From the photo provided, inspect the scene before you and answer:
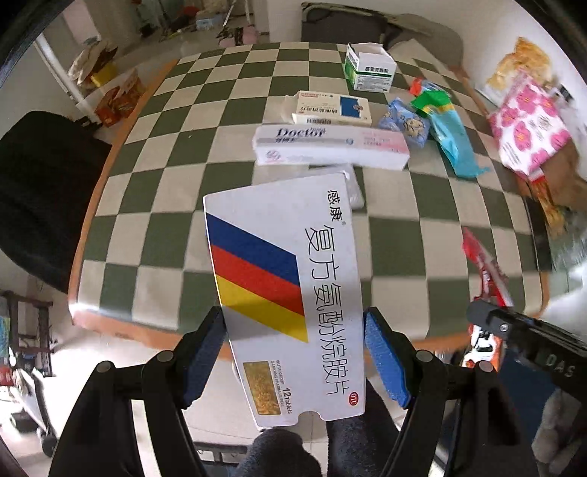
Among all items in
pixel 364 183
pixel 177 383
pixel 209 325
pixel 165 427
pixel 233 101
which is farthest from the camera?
pixel 233 101

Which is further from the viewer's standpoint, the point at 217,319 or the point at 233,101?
the point at 233,101

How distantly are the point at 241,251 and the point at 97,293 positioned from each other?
32.2cm

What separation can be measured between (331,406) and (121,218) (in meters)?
0.369

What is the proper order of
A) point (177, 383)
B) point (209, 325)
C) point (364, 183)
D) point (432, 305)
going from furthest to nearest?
point (364, 183) → point (432, 305) → point (209, 325) → point (177, 383)

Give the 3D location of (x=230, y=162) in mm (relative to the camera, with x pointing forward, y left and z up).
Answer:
(311, 90, 109)

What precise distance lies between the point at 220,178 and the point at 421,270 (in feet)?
0.959

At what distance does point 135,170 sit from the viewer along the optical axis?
31.8cm

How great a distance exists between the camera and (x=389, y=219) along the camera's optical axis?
0.916 ft

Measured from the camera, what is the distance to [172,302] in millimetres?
250

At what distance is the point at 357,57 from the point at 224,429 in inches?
54.16

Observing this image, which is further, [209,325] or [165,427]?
[209,325]

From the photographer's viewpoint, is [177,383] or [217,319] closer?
[177,383]

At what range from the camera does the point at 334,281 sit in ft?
0.336

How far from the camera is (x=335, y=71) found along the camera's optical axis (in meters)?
0.392

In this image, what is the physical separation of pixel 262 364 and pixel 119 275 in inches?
11.00

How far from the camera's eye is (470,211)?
0.934 feet

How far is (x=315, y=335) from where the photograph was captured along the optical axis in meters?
0.105

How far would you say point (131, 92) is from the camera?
1.291 metres

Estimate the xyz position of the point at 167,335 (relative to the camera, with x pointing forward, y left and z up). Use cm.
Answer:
(24.2, 15.9, -12.1)

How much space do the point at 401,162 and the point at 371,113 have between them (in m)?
0.119

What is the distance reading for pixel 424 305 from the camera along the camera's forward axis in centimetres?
24.4

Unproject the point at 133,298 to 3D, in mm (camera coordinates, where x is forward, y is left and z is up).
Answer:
(250, 216, -78)
